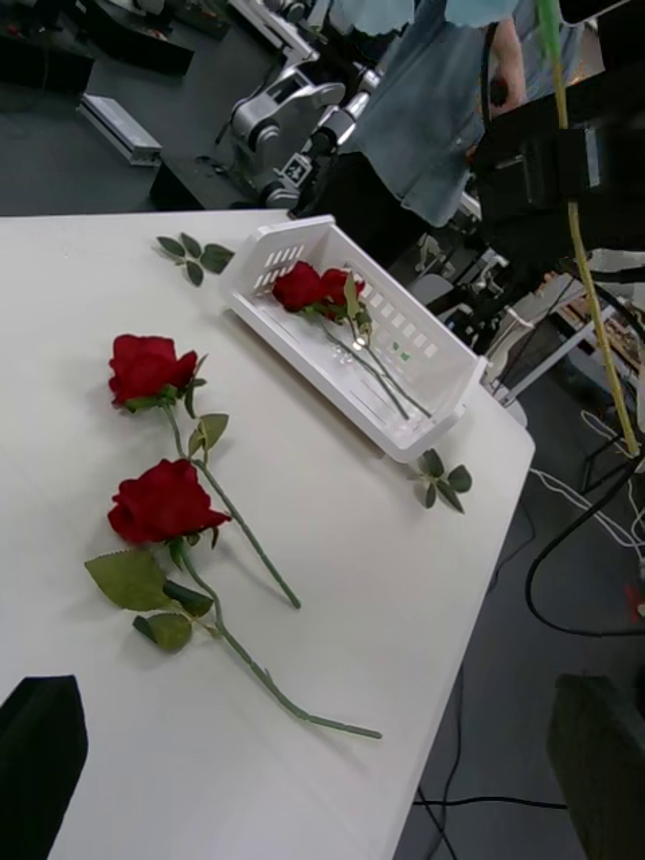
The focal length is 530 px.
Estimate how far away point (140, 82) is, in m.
3.136
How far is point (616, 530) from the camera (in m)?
3.080
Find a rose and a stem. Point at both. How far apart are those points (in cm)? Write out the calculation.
Rose: at (167, 500), depth ≈ 42.5 cm
Stem: at (187, 559), depth ≈ 45.0 cm
Offset across the image ≈ 5.5 cm
Depth offset = 45.0 − 42.5 = 2.5 cm
Total distance = √(offset across the image² + depth offset²) = √(5.5² + 2.5²) = 6.0 cm
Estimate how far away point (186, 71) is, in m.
3.576
